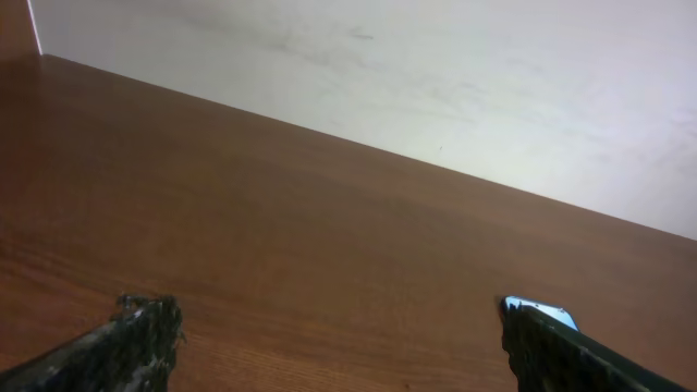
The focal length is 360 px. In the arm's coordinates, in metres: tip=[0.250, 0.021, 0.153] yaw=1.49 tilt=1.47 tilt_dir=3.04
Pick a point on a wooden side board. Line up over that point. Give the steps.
Wooden side board: pixel (334, 252)
Going straight down, the gripper lands: below the image
Error right in the image ≈ 0.026 m
Error up in the image ≈ 0.221 m
Image right, in the arm's axes = (cos(yaw), sin(yaw)) = (cos(1.49), sin(1.49)) = (0.081, 0.997)
Image up, in the arm's axes = (-sin(yaw), cos(yaw)) = (-0.997, 0.081)
Move = error right * image right + error up * image up = 0.026 * (0.081, 0.997) + 0.221 * (-0.997, 0.081) = (-0.218, 0.044) m
New position = tip + move = (0.250, 0.021) + (-0.218, 0.044) = (0.032, 0.065) m
Length of the move = sqrt((-0.218)^2 + 0.044^2) = 0.222 m
Already lined up (within 0.02 m)? 0.222 >= 0.02, so no
